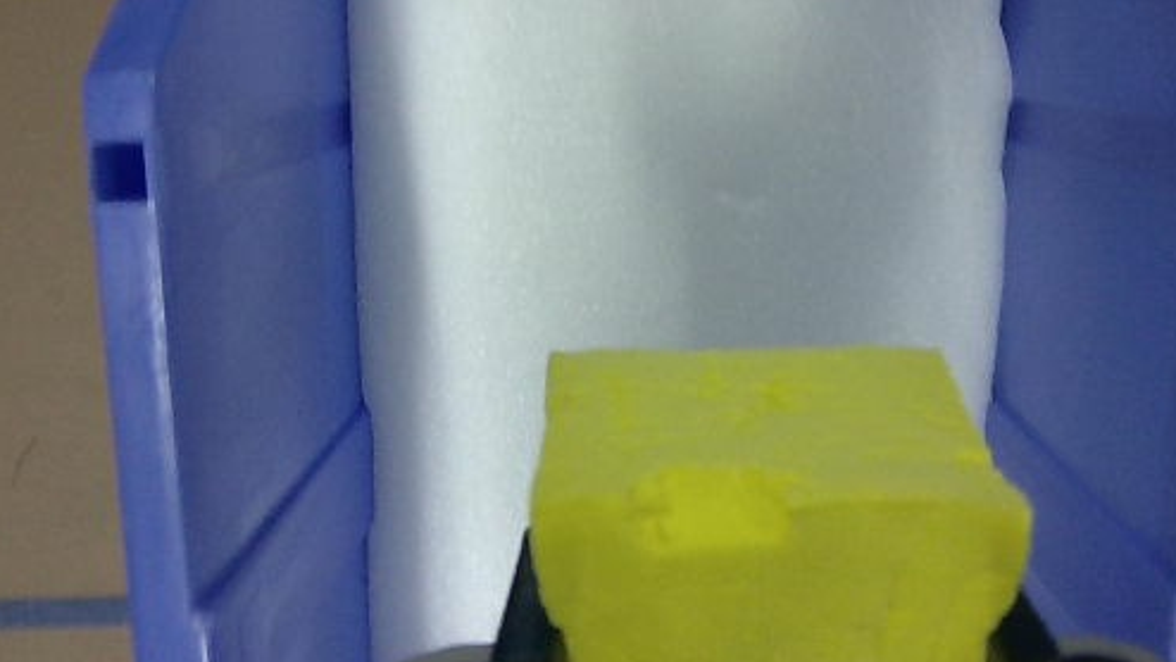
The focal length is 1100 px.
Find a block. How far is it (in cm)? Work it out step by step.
Location: (779, 532)
Edge pixels: (534, 553), (1029, 553)
Apparent size = 1029 - 534 = 495 px
Real size ≈ 5.8 cm
Distance from the camera = focal length × real size / apparent size = 1100 × 5.8 / 495 = 12.9 cm
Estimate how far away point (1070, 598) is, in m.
0.249
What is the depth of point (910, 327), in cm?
30.8
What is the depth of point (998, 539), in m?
0.129
